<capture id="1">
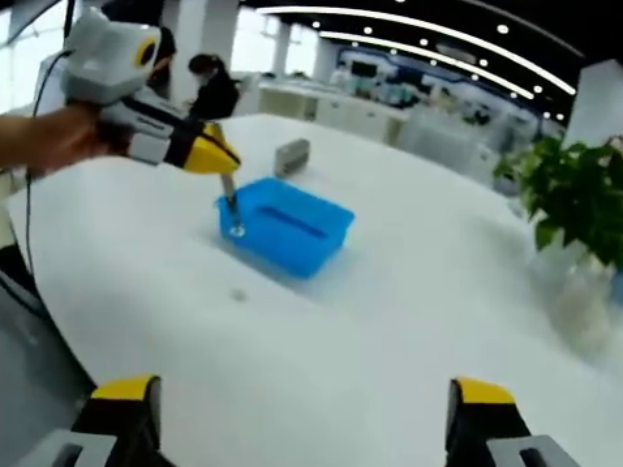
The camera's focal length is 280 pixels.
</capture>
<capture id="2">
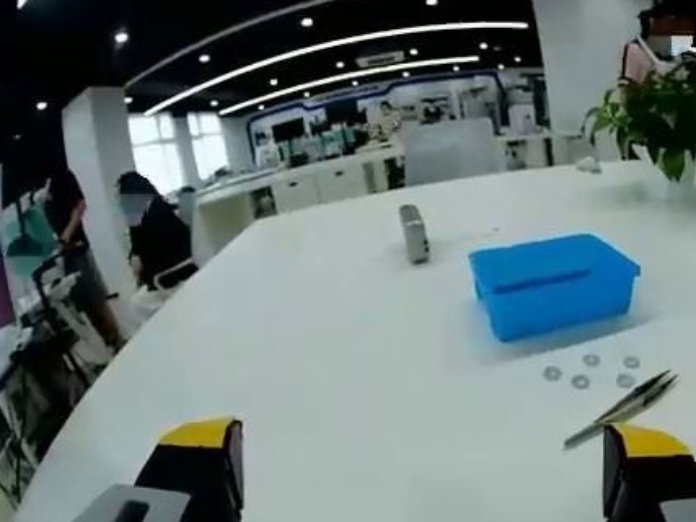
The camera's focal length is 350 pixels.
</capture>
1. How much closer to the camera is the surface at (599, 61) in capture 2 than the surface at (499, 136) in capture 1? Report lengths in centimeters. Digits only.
80.2
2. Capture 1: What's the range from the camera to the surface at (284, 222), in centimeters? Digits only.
44.4
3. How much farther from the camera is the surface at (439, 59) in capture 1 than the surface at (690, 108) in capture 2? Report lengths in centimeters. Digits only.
397.7
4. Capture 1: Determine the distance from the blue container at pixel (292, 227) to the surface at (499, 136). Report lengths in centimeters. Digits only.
398.4
